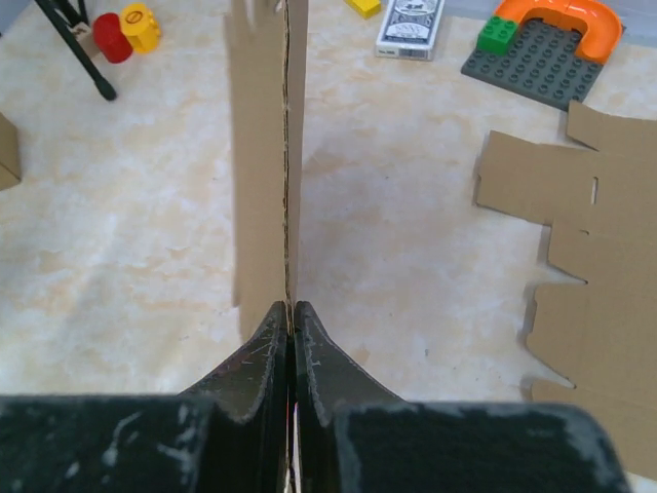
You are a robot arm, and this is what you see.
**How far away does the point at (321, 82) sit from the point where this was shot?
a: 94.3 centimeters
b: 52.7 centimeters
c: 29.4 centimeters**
b

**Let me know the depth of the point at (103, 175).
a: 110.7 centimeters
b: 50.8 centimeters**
b

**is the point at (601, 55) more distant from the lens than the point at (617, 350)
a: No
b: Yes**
b

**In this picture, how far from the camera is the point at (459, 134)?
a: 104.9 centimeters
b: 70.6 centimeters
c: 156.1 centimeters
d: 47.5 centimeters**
d

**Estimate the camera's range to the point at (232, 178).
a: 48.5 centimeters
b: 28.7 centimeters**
a

